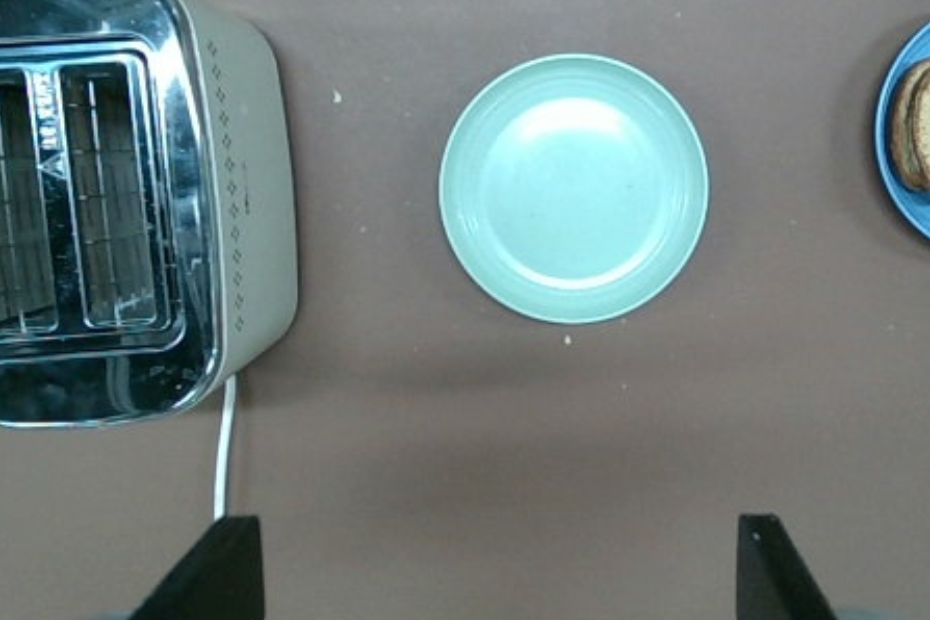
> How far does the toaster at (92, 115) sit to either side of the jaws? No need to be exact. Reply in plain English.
The left/right gap between the gripper fingers and the toaster at (92, 115) measures 0.25 m left.
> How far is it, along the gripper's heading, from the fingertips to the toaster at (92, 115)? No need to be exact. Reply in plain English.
Projected onto the approach axis, the distance from the fingertips to the toaster at (92, 115) comes to 0.29 m.
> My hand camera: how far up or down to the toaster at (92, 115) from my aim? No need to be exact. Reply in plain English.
Measured in the wrist cam image, the toaster at (92, 115)'s vertical distance from the end effector's aim line is 0.10 m up.
